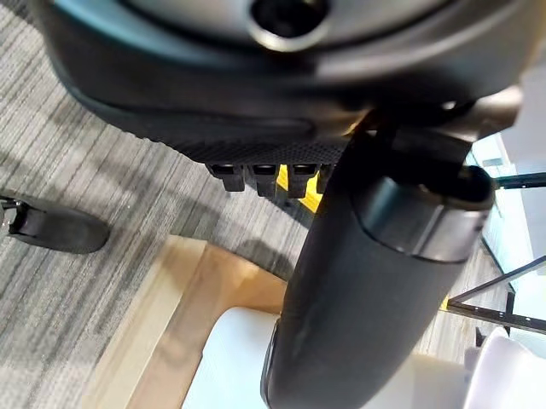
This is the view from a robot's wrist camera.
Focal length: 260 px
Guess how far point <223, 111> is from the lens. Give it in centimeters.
5 cm
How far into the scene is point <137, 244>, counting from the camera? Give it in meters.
0.48 m
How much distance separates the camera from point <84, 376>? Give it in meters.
0.43 m
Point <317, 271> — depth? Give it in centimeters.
8 cm
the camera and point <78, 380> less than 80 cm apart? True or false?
true
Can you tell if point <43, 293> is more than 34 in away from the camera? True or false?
false
